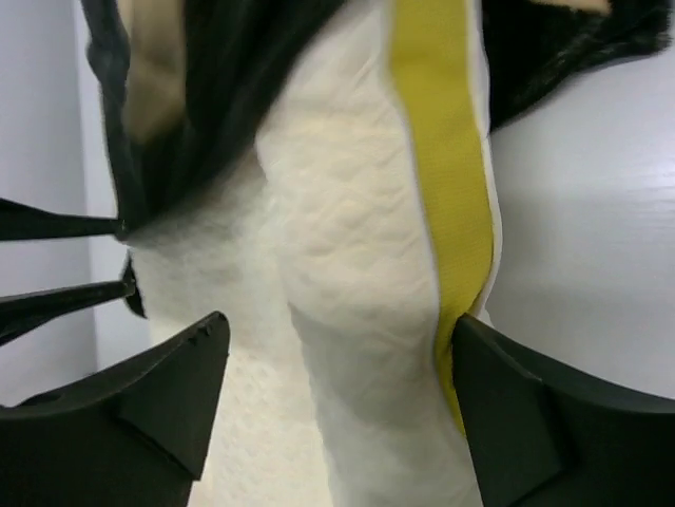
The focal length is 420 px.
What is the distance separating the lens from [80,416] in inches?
2.53

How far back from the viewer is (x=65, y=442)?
0.06 meters

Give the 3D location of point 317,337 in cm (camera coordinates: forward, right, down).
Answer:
(14.0, -0.9, 2.7)

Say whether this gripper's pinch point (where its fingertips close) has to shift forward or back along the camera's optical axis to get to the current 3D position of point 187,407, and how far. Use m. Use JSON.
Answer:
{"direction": "back", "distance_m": 0.042}

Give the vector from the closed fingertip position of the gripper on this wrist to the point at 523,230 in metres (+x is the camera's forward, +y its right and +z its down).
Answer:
(0.063, 0.094, -0.037)

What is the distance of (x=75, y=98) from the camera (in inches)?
26.02

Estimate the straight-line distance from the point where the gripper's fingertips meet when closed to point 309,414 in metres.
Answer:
0.08

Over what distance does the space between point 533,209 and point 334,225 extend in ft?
0.41

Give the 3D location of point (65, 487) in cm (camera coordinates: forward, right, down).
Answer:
(6.1, -4.2, 3.5)

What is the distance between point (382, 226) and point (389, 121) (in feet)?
0.10

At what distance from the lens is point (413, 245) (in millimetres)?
125

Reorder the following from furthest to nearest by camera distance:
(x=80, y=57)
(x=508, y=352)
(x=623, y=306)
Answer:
(x=80, y=57) > (x=623, y=306) > (x=508, y=352)

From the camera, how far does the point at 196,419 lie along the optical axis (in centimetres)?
11.4

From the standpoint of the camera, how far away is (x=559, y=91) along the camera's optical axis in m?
0.20

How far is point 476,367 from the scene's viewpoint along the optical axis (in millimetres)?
117

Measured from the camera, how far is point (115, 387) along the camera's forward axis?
8.1 cm

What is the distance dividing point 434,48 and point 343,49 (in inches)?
1.11

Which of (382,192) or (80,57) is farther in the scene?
(80,57)

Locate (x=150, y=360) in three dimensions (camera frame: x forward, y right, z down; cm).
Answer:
(9.7, -4.6, 2.4)

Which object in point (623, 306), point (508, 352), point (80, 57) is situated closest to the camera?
point (508, 352)

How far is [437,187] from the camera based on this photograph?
0.12 m

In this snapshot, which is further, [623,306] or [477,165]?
[623,306]

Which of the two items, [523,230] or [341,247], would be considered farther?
[523,230]

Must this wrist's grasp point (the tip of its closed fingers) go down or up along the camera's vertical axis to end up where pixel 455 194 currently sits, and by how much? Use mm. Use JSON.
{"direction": "up", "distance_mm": 42}

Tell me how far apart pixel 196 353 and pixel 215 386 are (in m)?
0.02

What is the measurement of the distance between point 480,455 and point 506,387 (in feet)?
0.10

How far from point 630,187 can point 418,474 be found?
0.498 feet
